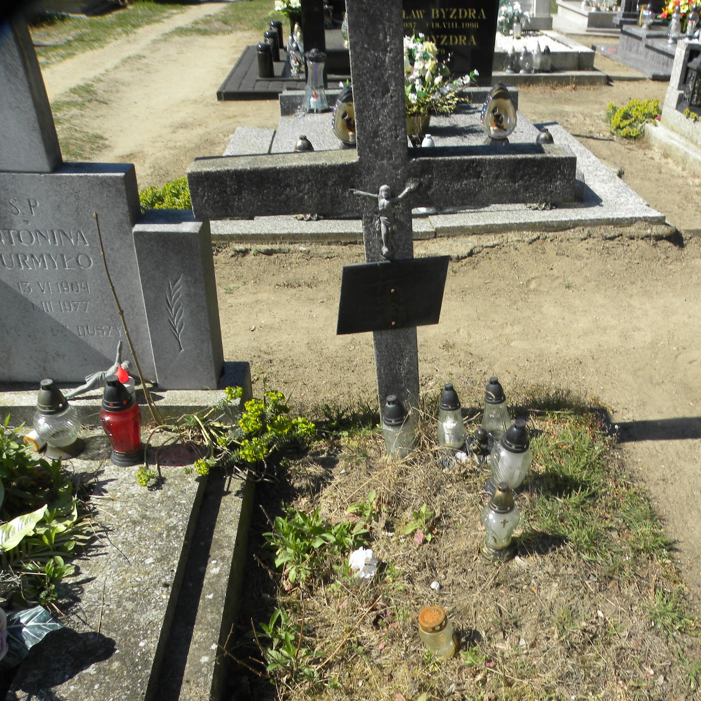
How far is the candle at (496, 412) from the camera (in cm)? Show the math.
Edges: (498, 380), (493, 441)
True size: about 20.3 cm
Apparent size = sqrt((498 - 493)^2 + (441 - 380)^2) = 61 px
Focal length: about 700 px
Distance from the camera = focal length * true size / apparent size = 700 * 20.3 / 61 = 233.0 cm
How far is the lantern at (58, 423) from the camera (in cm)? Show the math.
Edges: (41, 381), (76, 456)
True size: about 23.6 cm
Apparent size = sqrt((76 - 41)^2 + (456 - 381)^2) = 83 px
Distance from the camera = focal length * true size / apparent size = 700 * 23.6 / 83 = 199.0 cm
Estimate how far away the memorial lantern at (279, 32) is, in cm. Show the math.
Edges: (277, 20), (279, 48)
True size: about 33.1 cm
Apparent size = sqrt((279 - 277)^2 + (48 - 20)^2) = 28 px
Distance from the camera = focal length * true size / apparent size = 700 * 33.1 / 28 = 827.5 cm
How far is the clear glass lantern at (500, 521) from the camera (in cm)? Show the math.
Edges: (500, 482), (500, 561)
True size: about 21.3 cm
Apparent size = 561 - 482 = 79 px
Distance from the camera = focal length * true size / apparent size = 700 * 21.3 / 79 = 188.7 cm
